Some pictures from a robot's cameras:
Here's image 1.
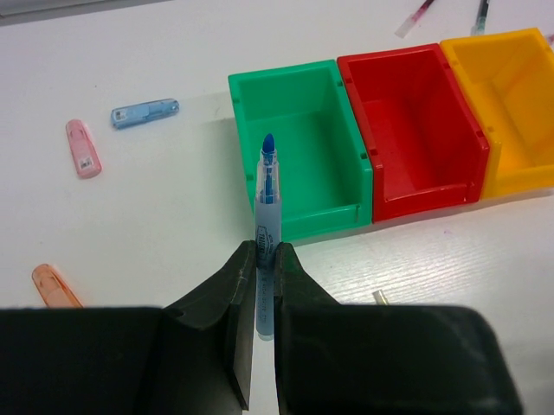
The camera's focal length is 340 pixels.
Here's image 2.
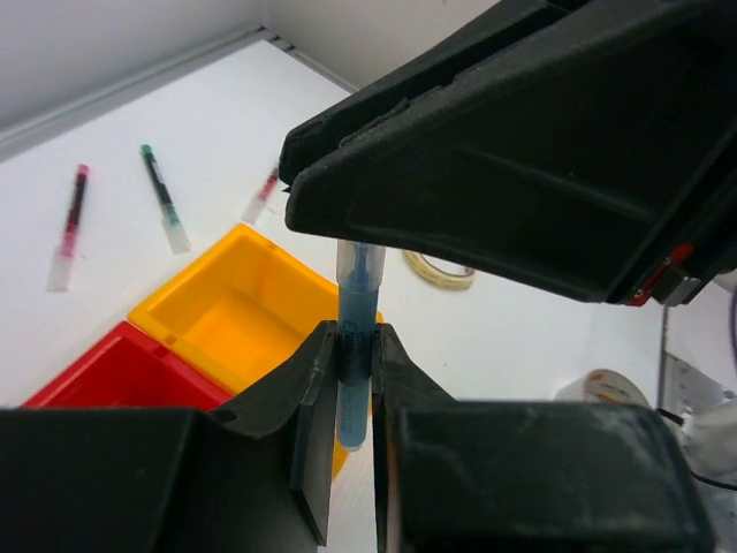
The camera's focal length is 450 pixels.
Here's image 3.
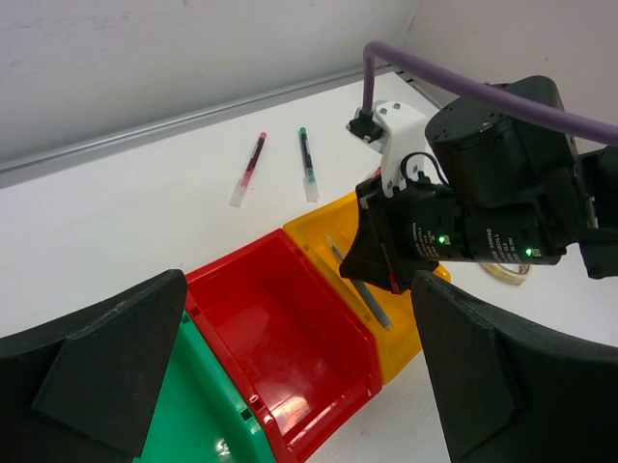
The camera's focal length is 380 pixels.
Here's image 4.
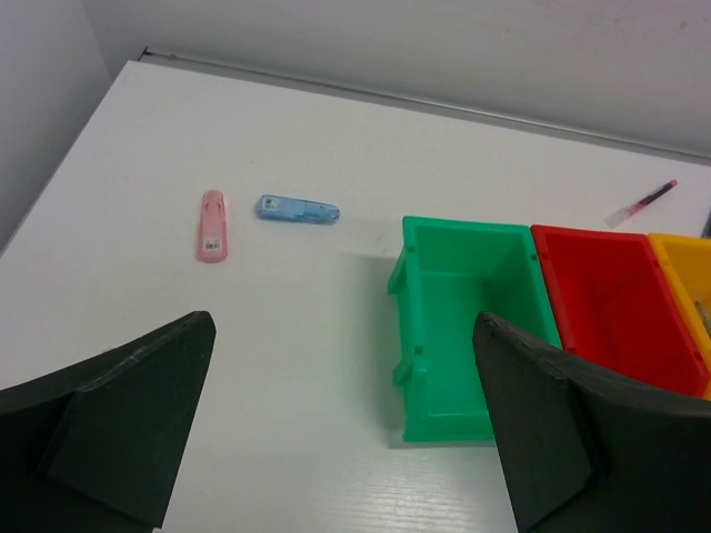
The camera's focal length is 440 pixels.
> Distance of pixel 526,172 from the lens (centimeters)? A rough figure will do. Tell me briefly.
Around 54 centimetres.
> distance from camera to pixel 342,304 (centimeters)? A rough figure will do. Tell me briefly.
Estimated at 41 centimetres.
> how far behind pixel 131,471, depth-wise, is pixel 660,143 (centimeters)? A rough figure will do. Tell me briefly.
55 centimetres.
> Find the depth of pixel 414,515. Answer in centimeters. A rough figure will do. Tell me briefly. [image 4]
Approximately 33 centimetres.
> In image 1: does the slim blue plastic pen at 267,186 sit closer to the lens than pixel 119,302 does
yep
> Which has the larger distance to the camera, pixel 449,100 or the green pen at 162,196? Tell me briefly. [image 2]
Farther: the green pen at 162,196
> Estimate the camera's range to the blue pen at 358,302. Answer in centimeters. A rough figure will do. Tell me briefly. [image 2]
Maybe 12 centimetres.
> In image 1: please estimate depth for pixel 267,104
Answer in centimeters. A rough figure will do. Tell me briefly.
40 centimetres, roughly.
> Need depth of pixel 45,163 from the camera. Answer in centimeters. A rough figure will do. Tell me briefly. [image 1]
It's about 41 centimetres away.
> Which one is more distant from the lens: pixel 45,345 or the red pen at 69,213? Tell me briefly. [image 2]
It would be the red pen at 69,213.
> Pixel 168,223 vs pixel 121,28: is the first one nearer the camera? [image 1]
yep
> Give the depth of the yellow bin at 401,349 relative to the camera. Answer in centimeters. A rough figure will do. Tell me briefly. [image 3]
It's roughly 37 centimetres from the lens.
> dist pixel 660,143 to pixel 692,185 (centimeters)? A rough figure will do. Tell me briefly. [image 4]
It's about 11 centimetres.
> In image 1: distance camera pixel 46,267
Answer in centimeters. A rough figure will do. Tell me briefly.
Depth: 36 centimetres.
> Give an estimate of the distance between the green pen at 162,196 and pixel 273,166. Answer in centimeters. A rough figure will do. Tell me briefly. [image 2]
Close to 13 centimetres.
